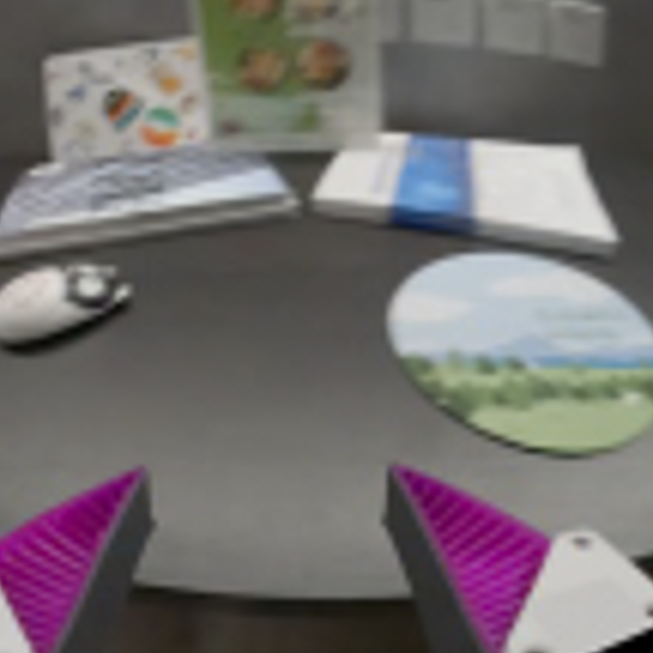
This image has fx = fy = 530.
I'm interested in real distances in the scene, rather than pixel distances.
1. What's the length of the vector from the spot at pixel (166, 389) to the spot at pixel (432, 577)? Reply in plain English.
Close to 9.2 inches.
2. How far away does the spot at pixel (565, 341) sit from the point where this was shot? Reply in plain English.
Around 13.9 inches.
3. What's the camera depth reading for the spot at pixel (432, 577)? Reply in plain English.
4.2 inches, roughly.
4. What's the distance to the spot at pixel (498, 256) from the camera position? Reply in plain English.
17.7 inches or so.
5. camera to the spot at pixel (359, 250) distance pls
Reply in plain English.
17.8 inches, roughly.
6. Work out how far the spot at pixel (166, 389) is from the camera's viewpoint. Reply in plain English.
Roughly 12.1 inches from the viewpoint.
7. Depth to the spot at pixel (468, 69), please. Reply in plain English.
The depth is 25.0 inches.
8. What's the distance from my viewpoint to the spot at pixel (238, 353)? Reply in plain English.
It's about 13.3 inches away.
